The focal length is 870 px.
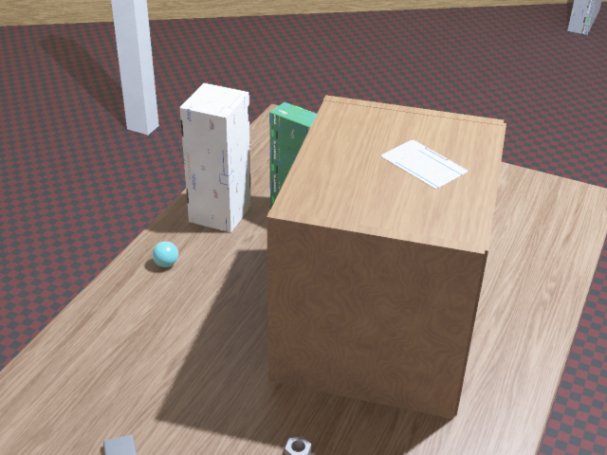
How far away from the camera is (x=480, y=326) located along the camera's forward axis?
1.139 m

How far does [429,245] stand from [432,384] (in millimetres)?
200

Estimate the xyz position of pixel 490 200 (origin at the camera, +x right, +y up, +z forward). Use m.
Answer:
(0.201, 0.029, 0.935)

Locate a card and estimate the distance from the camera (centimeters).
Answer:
[424, 164], 98.7 centimeters

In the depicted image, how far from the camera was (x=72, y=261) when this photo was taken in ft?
8.562

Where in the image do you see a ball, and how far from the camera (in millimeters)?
(165, 254), 1198 millimeters

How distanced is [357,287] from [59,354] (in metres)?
0.405

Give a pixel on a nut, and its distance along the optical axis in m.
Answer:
(298, 445), 0.975 m

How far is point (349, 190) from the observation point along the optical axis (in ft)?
3.103

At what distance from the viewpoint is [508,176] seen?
1416mm

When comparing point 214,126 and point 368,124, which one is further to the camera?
point 214,126

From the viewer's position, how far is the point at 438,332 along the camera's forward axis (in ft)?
3.084

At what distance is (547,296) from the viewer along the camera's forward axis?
118.8 centimetres

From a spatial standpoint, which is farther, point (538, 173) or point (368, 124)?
point (538, 173)

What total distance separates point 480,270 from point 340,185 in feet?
0.596

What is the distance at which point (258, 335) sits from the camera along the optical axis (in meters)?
1.119

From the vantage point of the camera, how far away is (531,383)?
3.484ft

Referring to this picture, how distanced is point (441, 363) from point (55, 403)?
453 millimetres

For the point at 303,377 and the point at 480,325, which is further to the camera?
the point at 480,325

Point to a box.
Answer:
(216, 156)

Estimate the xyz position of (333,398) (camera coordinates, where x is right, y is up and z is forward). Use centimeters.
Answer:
(3.6, -20.4, 103.7)
